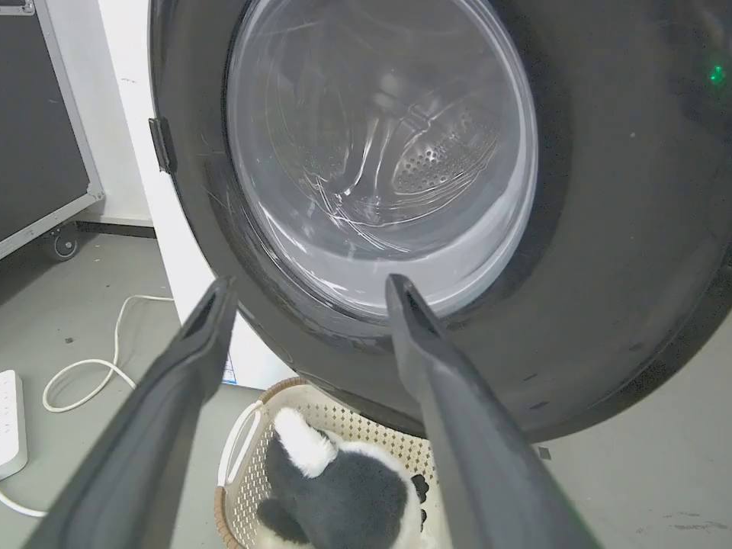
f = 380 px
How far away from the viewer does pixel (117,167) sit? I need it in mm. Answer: 1066 mm
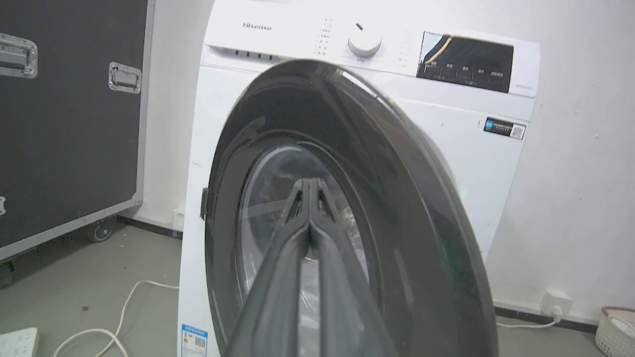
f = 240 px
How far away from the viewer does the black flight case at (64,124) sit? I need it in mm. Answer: 786 mm
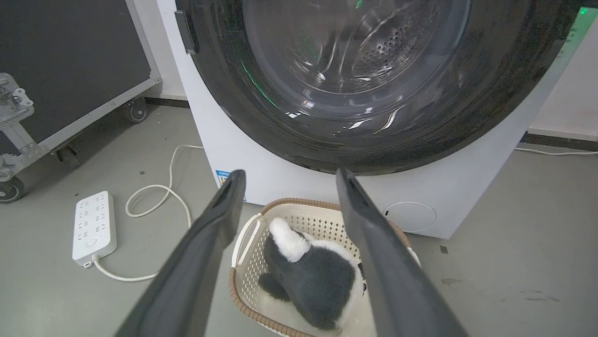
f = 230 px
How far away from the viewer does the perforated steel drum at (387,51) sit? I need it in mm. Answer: 363 mm
